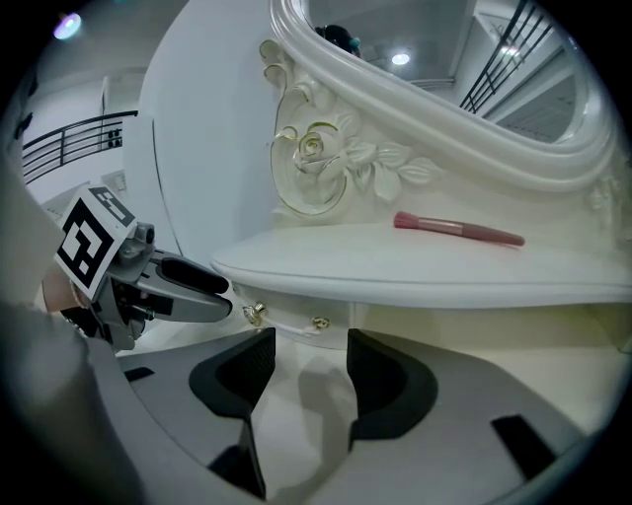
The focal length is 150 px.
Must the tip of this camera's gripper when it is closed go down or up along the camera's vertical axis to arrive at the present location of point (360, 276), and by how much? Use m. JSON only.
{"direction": "up", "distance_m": 0.042}

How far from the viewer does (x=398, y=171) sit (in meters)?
0.135

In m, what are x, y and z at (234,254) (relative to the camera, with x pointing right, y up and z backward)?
(-0.090, 0.001, -0.154)

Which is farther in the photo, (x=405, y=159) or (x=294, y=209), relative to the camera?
(x=294, y=209)

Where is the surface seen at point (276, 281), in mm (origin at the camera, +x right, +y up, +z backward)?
(-25, -16, -91)

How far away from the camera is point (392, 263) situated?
3.11 inches

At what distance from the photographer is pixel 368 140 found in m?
0.136

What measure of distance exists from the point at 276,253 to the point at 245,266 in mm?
32

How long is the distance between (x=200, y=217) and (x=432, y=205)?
673mm

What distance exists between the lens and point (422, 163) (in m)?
0.119

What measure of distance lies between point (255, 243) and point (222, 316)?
9.4cm

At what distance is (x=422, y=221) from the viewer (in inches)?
4.73

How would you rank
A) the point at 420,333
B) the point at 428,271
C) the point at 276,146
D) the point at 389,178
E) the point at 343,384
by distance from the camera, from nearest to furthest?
the point at 428,271, the point at 343,384, the point at 420,333, the point at 389,178, the point at 276,146

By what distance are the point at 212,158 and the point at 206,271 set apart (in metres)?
0.353

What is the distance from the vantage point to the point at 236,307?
0.713 ft

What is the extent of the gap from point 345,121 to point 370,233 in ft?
0.431

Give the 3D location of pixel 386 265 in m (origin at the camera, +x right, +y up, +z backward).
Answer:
(0.040, -0.006, -0.078)

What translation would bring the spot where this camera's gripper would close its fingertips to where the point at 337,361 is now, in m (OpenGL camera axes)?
(0.026, -0.040, -0.008)

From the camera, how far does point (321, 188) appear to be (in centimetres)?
18.6

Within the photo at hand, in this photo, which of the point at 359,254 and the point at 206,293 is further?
the point at 206,293

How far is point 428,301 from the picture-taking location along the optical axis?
0.056 m

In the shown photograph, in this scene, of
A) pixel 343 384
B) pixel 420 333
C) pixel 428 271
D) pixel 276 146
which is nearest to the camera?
pixel 428 271

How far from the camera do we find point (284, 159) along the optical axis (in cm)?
19.2

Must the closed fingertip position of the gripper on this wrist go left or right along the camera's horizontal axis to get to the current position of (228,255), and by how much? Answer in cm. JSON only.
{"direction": "left", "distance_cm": 9.2}

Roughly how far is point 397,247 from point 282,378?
14.4cm

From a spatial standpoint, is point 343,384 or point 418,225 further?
point 418,225

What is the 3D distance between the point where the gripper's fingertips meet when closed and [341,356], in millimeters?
55
